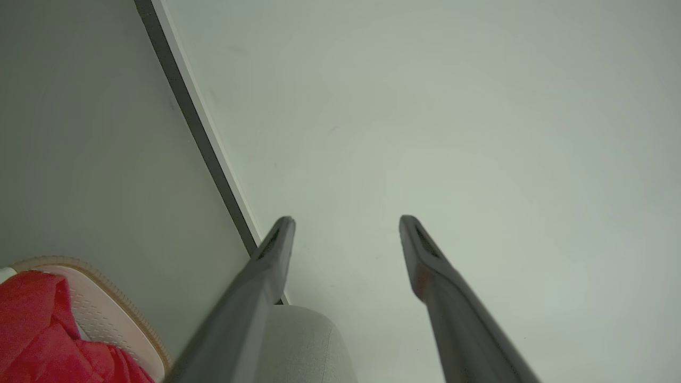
Say which is more distant from the camera: the basket at pixel x=106, y=314 or the point at x=162, y=205. point at x=162, y=205
Depth check: is the point at x=282, y=128 in front of the point at x=292, y=49 from the camera's point of view? nope
In terms of distance from the camera, does the point at x=337, y=165 exceed the point at x=151, y=301? yep
